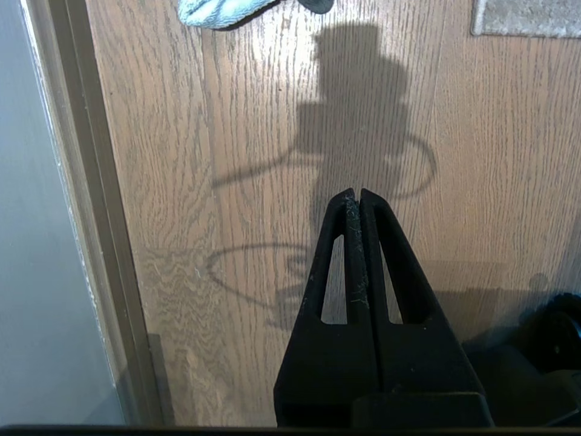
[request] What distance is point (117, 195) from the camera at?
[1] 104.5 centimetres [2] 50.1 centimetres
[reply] 2
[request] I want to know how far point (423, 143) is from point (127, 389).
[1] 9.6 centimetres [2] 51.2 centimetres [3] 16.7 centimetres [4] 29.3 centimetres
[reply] 2
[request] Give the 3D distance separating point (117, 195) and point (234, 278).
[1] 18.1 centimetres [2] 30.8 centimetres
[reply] 1
